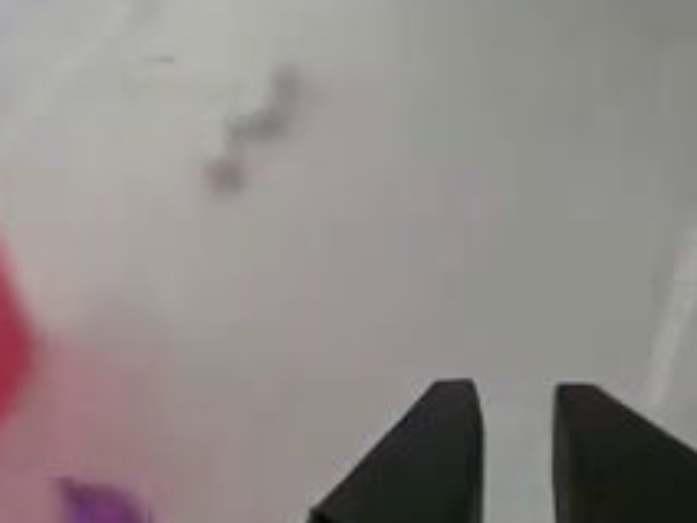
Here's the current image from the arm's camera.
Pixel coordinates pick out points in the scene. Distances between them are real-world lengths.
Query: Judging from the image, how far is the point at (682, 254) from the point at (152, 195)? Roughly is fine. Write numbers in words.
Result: Fourteen centimetres.
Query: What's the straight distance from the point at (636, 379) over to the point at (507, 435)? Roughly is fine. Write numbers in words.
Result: Three centimetres.
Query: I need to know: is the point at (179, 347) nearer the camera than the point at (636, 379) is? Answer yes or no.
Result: No.
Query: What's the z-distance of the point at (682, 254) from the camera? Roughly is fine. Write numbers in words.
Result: Twenty-three centimetres.
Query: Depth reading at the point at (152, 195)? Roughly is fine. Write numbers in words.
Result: Twenty-nine centimetres.
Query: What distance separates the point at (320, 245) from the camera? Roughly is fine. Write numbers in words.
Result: Twenty-six centimetres.
